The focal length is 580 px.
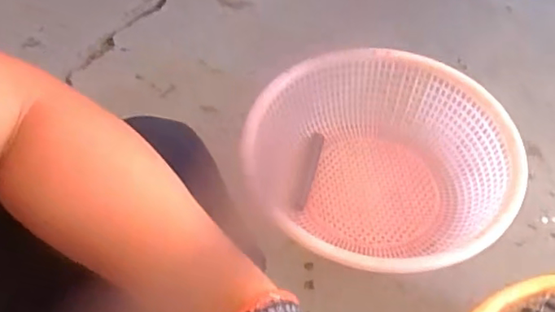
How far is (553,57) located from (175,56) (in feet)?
2.471

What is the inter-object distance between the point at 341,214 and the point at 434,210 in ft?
0.482

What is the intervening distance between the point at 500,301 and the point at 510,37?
2.152 feet

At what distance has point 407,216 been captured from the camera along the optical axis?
91.6 centimetres

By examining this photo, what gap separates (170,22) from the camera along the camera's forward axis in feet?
4.057

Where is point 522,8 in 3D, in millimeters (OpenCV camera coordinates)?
(515, -311, 1211)

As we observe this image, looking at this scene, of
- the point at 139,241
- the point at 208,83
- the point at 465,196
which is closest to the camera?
the point at 139,241

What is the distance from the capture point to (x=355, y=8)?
120.8cm

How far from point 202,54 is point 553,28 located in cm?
72.2

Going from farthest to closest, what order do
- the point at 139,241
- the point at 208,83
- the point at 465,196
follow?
1. the point at 208,83
2. the point at 465,196
3. the point at 139,241

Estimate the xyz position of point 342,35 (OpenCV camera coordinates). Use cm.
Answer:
(13.4, -25.0, 118.8)

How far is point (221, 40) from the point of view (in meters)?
1.201

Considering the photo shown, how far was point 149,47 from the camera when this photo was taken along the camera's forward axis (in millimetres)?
1179

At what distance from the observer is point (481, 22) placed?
1.188m

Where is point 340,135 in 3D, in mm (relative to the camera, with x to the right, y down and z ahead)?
(109, -36, 993)

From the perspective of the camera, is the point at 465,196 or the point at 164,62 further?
the point at 164,62

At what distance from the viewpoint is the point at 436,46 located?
1.168 metres

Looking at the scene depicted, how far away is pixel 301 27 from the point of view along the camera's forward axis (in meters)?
1.197

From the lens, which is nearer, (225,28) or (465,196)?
(465,196)

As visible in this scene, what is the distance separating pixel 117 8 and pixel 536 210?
0.954 m

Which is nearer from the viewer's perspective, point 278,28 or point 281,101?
point 281,101

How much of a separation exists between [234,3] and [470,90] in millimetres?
571

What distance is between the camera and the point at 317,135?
0.988 metres
